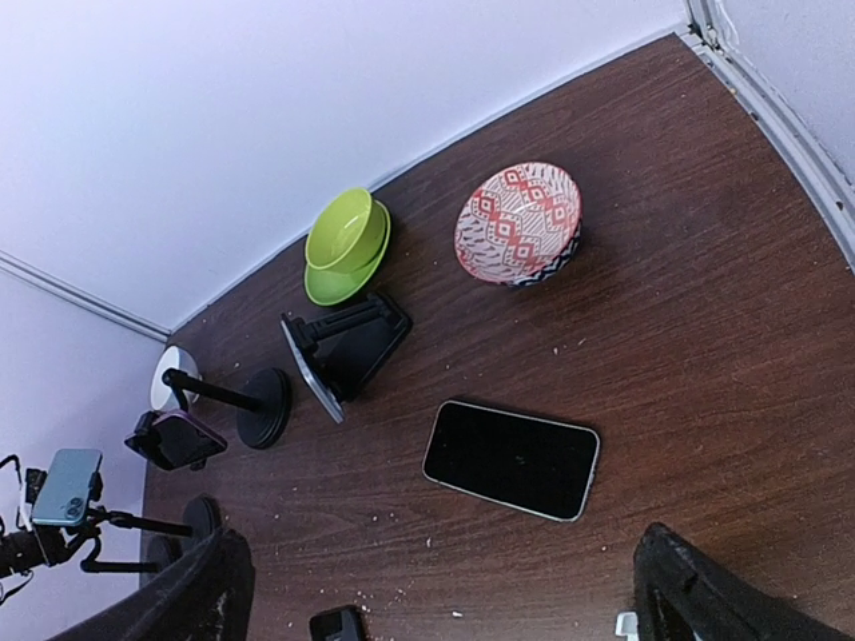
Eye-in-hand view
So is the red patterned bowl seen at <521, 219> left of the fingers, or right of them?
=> right
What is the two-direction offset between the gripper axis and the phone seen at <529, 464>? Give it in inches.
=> right: 2.8 in / down: 5.8 in
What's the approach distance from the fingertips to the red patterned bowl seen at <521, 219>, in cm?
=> roughly 35.6 cm
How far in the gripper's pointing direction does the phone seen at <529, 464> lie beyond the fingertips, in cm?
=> roughly 19.4 cm
